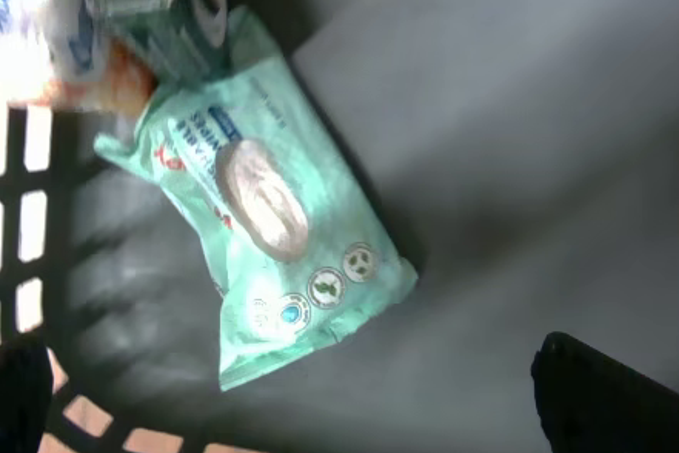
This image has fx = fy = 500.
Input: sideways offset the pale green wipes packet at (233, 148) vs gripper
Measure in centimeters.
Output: 1.8 cm to the left
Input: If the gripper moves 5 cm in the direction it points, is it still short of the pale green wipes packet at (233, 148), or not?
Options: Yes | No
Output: Yes
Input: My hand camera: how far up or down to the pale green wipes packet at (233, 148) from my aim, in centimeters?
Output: 0.7 cm up
